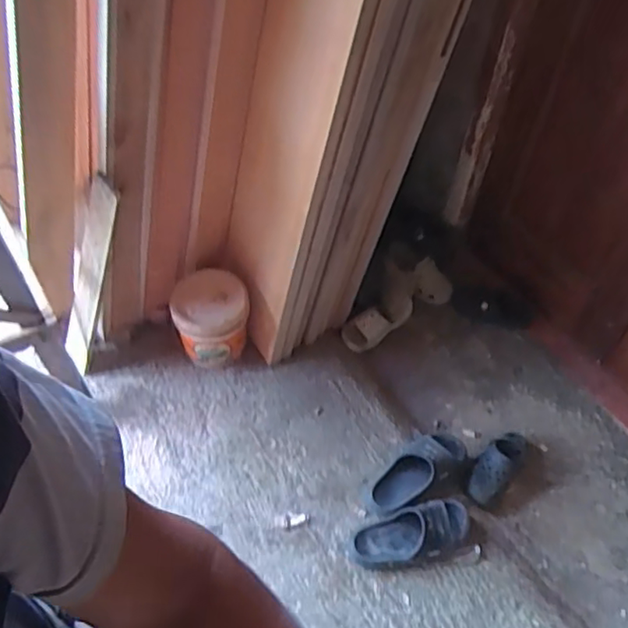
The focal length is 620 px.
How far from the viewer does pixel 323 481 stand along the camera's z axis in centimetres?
149.0

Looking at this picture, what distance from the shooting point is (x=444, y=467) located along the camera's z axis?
4.818ft

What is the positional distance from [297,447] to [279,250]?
51.7cm

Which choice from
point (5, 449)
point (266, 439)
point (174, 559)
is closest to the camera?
point (5, 449)

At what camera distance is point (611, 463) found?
157.9 cm

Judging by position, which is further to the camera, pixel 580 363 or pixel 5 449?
pixel 580 363

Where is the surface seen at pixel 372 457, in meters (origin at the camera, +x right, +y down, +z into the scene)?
(0.144, 0.352, 1.522)

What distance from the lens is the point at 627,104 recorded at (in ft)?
4.692

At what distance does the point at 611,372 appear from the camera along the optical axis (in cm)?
164.4

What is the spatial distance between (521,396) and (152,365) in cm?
100.2

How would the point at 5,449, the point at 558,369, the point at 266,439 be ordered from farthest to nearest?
the point at 558,369 > the point at 266,439 > the point at 5,449

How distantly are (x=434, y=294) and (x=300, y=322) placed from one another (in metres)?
0.419

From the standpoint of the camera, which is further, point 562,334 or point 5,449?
point 562,334

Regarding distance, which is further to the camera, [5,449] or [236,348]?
[236,348]

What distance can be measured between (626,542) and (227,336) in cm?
107.5

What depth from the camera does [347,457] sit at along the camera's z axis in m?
1.532

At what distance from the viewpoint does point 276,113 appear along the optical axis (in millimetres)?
1586

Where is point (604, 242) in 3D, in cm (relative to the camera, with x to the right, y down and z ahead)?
(75.8, -18.6, 162.4)

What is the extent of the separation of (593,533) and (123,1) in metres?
1.547

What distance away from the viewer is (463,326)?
71.62 inches

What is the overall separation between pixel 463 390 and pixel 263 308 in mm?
601

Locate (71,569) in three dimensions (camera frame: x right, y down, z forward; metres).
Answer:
(-0.118, 0.124, 0.302)

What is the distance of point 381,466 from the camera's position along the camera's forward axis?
1.504 meters
